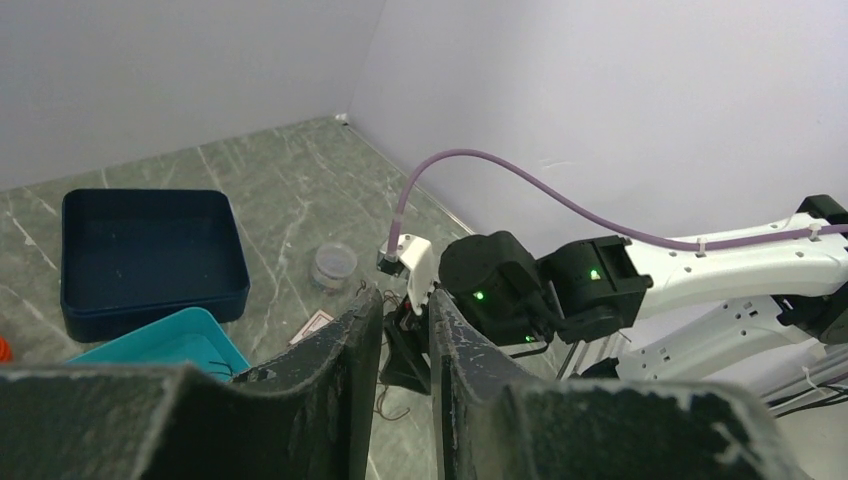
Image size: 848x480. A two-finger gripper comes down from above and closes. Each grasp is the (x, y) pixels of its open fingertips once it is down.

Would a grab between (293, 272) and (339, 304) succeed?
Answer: No

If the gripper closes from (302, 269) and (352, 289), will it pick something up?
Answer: Yes

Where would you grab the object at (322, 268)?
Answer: [[306, 260], [355, 281]]

